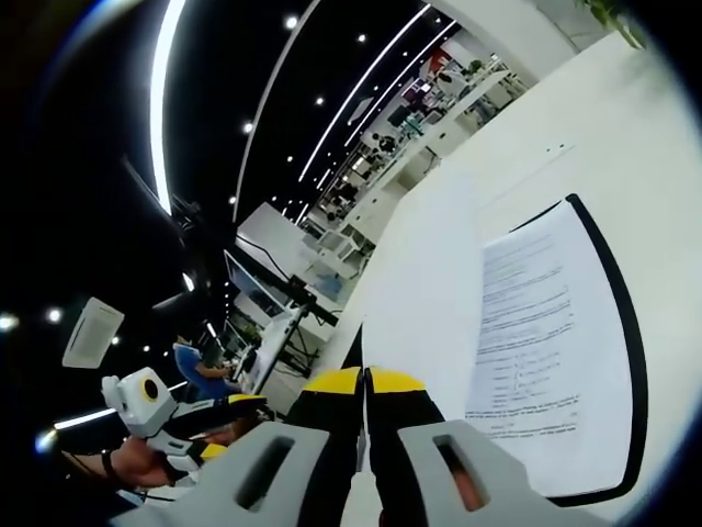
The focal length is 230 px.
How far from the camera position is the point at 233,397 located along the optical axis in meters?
0.218

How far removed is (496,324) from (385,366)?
0.619 feet

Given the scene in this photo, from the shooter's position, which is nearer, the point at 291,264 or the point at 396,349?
the point at 396,349

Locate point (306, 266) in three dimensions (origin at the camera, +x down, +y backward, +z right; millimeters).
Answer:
(-49, -4591, -1070)

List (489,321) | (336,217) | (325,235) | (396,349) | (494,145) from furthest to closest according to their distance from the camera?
(336,217)
(325,235)
(494,145)
(396,349)
(489,321)

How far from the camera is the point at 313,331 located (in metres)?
2.055

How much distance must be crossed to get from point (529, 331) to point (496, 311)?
54 mm

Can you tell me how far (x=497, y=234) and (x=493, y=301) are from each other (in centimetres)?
13.1

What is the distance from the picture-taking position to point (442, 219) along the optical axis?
0.525m

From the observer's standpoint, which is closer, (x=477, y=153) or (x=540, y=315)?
(x=540, y=315)

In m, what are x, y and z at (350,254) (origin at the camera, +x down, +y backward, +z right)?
(-0.222, -3.555, -0.142)

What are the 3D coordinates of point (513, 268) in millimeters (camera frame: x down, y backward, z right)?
(0, -227, 179)

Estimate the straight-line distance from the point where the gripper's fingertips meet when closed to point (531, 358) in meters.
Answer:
0.141

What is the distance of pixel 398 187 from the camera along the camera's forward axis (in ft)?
9.250

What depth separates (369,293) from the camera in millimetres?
628

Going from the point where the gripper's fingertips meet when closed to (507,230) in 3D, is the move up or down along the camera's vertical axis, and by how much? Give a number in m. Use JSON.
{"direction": "up", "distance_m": 0.119}

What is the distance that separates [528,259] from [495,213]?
158 millimetres

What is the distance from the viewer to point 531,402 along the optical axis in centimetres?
11.6

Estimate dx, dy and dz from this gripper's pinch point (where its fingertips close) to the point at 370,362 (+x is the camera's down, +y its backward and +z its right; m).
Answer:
(0.101, -0.253, 0.014)

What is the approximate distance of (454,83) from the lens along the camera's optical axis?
2926mm

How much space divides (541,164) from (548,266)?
9.40 inches

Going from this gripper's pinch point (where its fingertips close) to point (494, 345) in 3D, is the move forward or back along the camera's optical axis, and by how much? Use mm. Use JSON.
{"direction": "forward", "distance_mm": 64}

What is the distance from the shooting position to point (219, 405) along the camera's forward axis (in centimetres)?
20.2

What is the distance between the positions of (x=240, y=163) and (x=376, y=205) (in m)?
2.355

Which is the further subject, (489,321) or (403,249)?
(403,249)

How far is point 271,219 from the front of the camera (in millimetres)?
4799

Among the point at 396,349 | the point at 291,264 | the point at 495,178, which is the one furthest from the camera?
the point at 291,264
